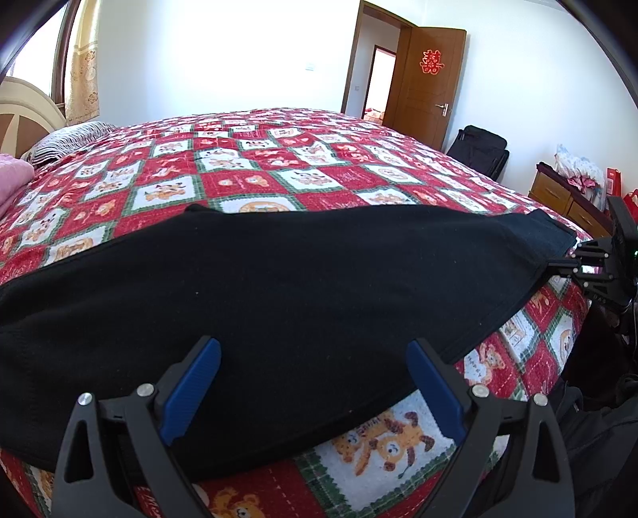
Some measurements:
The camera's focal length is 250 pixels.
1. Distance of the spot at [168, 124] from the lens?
About 728 millimetres.
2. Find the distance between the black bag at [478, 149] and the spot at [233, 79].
approx 2348 millimetres
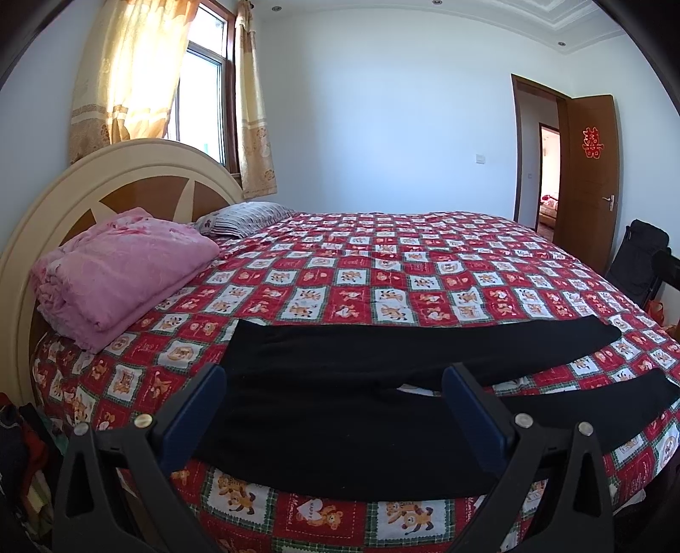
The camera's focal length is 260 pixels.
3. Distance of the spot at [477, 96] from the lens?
About 1662 millimetres.
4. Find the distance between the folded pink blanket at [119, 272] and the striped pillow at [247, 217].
approx 856 millimetres
